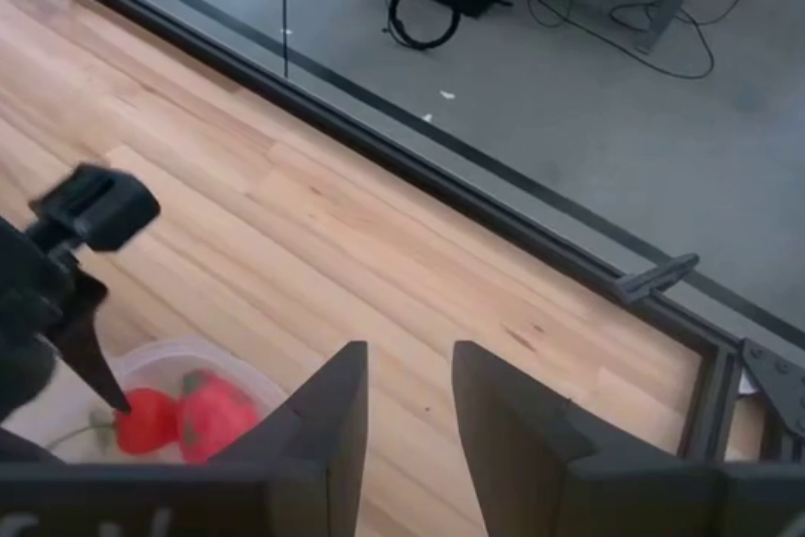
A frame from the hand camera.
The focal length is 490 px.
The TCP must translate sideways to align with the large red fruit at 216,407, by 3.9 in to the left.
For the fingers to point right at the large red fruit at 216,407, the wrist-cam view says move down.
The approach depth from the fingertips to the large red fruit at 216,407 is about 5.3 in.
